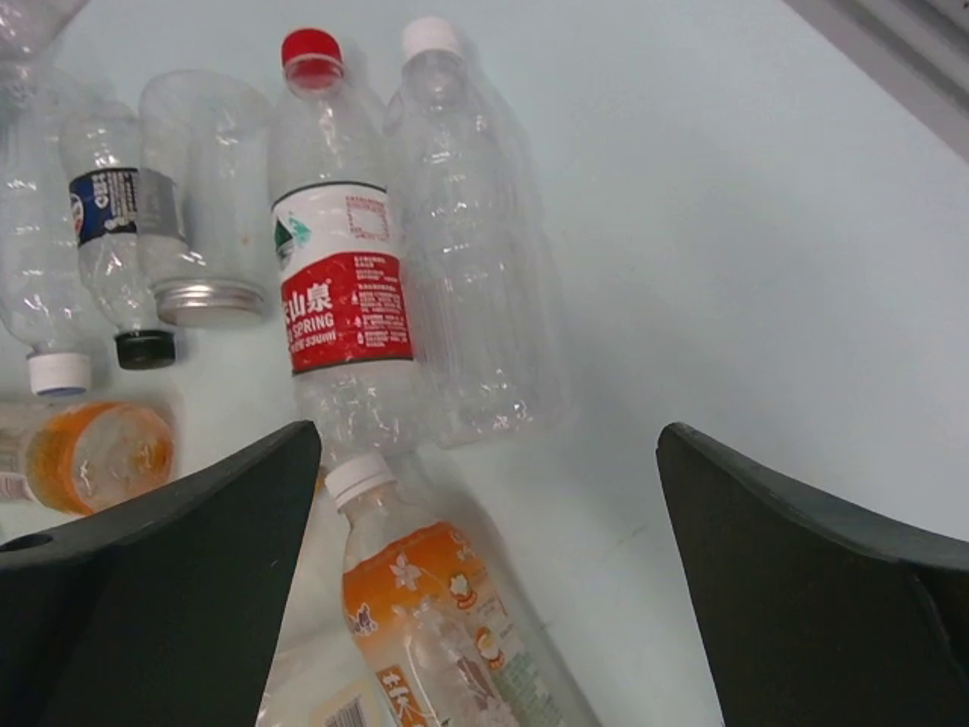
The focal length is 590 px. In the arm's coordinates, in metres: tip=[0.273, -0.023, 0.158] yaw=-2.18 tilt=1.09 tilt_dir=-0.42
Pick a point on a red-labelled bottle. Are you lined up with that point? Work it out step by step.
Red-labelled bottle: pixel (341, 288)
Going straight down, the gripper lands at: (594, 451)
Offset right in the image ≈ -0.099 m
Offset up in the image ≈ 0.072 m
Image right, in the arm's axes = (cos(yaw), sin(yaw)) = (cos(-2.18), sin(-2.18)) = (-0.572, -0.820)
Image up, in the arm's axes = (-sin(yaw), cos(yaw)) = (0.820, -0.572)
Move = offset right × image right + offset up × image up = -0.099 × (-0.572, -0.820) + 0.072 × (0.820, -0.572) = (0.116, 0.040) m
Target = tip + move = (0.273, -0.023) + (0.116, 0.040) = (0.389, 0.017) m
Length of the move = √(0.116² + 0.040²) = 0.123 m
Lined up (within 0.02 m)? 0.123 ≥ 0.02, so no
